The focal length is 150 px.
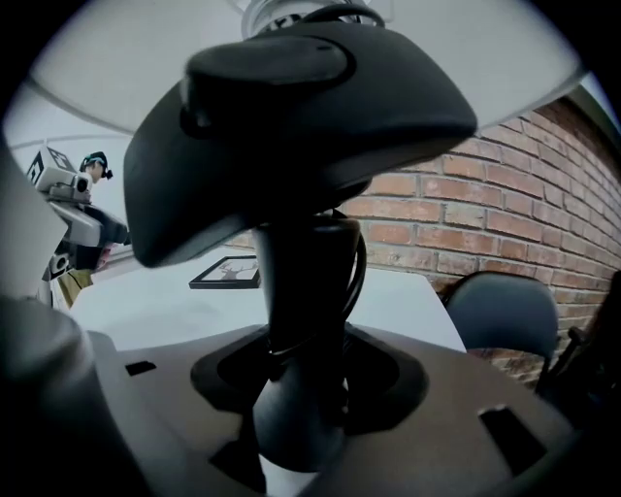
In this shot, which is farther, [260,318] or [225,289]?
[225,289]

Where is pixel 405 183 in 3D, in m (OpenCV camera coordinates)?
(0.231, -0.160, 0.307)

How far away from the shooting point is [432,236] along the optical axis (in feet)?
0.98

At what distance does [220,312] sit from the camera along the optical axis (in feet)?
0.60

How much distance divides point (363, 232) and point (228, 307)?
33.4 centimetres

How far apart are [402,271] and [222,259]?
0.49m

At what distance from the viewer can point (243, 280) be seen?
274mm

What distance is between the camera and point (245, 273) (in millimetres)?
307

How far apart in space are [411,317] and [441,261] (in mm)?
203

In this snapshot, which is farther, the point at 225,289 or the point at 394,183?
the point at 394,183

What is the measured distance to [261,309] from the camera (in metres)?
0.21

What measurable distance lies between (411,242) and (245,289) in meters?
0.39

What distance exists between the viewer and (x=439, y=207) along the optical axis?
0.926 feet

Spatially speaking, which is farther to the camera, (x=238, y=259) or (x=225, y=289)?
(x=238, y=259)

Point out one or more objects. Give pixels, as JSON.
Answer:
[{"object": "white shade", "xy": [116, 87]}, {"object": "cable", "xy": [361, 259]}]

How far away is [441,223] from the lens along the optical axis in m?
0.28

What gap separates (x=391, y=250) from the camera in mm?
341

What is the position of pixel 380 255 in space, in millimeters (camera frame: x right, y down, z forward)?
(178, 17, 353)
